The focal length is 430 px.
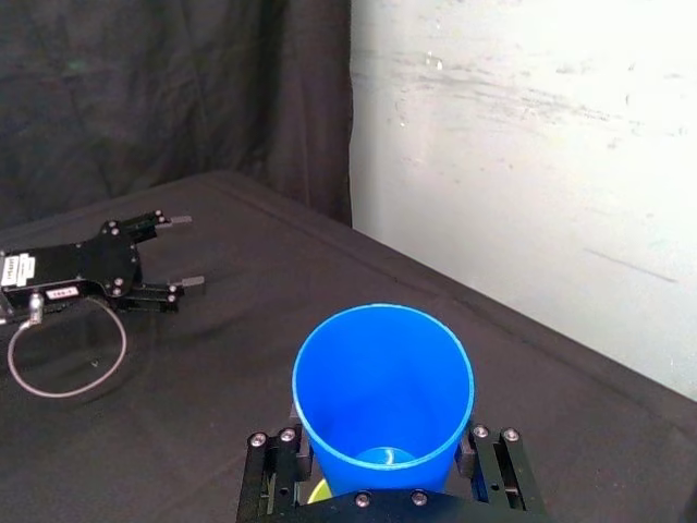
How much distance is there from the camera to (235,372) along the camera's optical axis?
40.0 centimetres

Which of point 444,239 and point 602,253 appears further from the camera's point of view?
point 444,239

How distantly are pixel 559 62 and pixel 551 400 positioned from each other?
45.5 centimetres

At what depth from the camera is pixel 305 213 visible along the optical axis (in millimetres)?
675

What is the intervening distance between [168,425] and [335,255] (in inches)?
11.47

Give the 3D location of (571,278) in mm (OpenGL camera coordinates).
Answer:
(347, -16, -679)

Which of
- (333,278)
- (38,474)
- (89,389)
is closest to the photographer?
(38,474)

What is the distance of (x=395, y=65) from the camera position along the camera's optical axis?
0.79 meters

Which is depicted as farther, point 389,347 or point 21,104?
point 21,104

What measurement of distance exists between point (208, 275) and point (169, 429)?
0.23 meters

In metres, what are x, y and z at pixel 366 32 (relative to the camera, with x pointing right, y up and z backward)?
(0.026, 0.449, -0.810)

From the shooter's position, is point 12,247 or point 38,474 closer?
point 38,474

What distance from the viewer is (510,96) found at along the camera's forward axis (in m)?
0.64

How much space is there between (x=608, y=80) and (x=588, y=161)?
0.345 ft

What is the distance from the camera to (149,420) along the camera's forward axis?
0.36 m

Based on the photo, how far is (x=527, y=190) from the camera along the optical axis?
2.225ft

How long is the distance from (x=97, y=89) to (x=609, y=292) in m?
0.85

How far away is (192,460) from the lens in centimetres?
32.4

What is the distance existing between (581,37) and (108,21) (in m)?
0.66

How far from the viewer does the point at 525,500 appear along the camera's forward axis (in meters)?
0.14

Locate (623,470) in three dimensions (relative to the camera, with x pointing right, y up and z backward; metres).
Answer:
(0.194, -0.145, -0.305)

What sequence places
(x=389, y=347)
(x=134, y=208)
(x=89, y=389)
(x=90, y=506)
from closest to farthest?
(x=389, y=347) → (x=90, y=506) → (x=89, y=389) → (x=134, y=208)

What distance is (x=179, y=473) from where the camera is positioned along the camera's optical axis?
316 mm
